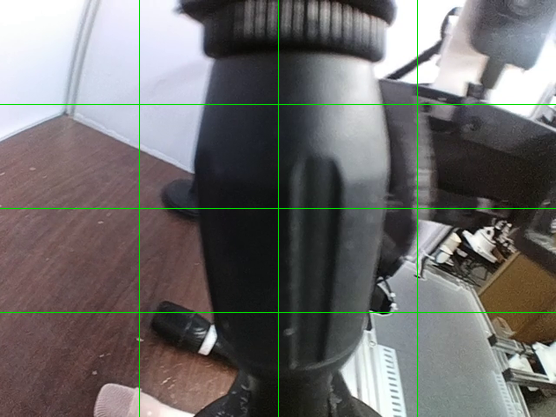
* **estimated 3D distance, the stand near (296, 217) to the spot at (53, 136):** 66.6 centimeters.
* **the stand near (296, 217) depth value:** 4.2 centimeters.
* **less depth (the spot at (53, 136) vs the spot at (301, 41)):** The spot at (301, 41).
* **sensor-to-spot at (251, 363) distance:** 5.3 centimeters.
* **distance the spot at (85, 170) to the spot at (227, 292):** 53.5 centimeters.
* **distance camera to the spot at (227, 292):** 5.0 centimeters.
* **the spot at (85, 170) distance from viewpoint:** 44.1 centimeters.
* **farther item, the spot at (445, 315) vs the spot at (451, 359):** The spot at (445, 315).
